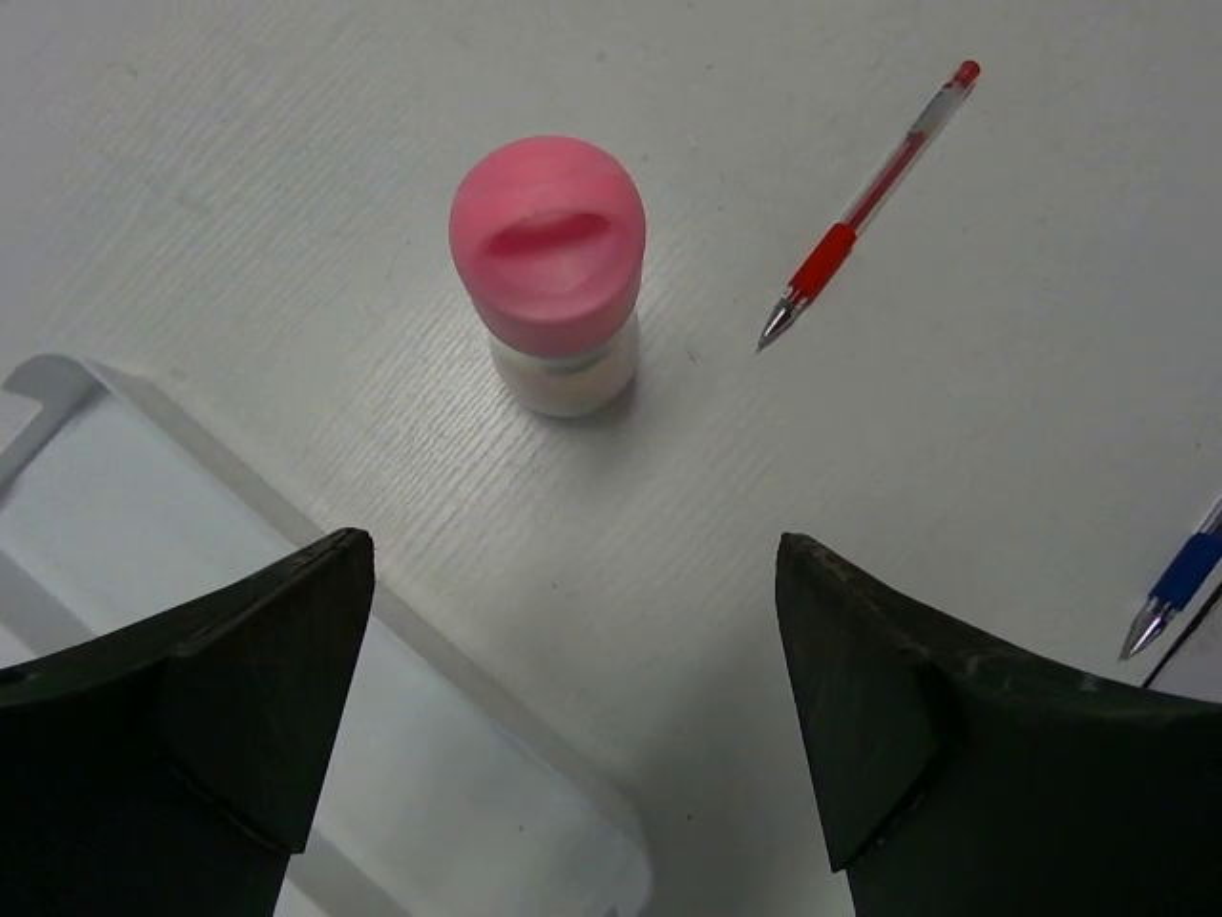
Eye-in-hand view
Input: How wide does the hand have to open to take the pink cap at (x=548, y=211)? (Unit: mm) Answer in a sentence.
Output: The true width of the pink cap at (x=548, y=211) is 40 mm.
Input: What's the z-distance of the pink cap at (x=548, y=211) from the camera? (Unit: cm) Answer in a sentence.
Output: The estimated depth of the pink cap at (x=548, y=211) from the camera is 14.6 cm.
